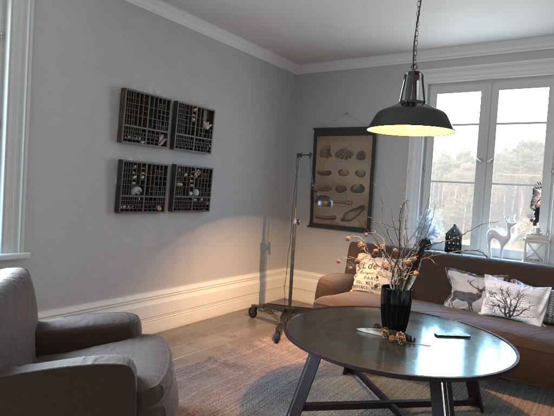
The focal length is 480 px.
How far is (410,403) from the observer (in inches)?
110

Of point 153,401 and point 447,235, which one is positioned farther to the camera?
point 447,235

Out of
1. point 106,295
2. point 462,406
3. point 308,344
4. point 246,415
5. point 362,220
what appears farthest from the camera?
point 362,220

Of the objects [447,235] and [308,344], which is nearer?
[308,344]

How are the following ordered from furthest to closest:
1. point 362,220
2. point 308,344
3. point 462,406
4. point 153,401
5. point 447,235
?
point 362,220 → point 447,235 → point 462,406 → point 308,344 → point 153,401

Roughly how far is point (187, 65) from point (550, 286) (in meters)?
3.46

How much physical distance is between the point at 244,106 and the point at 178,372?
9.06ft

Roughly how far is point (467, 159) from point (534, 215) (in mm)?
776

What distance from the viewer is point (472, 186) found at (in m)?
4.59

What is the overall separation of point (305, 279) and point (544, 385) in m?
2.89

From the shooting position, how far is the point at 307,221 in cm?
558

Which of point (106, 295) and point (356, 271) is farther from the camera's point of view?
point (356, 271)

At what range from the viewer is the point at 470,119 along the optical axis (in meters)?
4.60

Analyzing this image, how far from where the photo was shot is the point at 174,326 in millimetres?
4271

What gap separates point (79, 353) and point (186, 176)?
2076 mm

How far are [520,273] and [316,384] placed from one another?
6.13 feet

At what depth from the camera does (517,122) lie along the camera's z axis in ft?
14.3

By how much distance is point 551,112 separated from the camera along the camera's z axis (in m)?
4.21

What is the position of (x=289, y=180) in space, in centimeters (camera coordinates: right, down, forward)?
(15, -29, 571)

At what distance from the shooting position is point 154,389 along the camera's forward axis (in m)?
2.01

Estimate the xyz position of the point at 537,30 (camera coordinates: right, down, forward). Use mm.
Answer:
(2177, -1455, 4010)

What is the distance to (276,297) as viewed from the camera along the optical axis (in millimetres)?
5570

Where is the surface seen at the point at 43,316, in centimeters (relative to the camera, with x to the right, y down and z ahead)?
(-160, 76, 328)
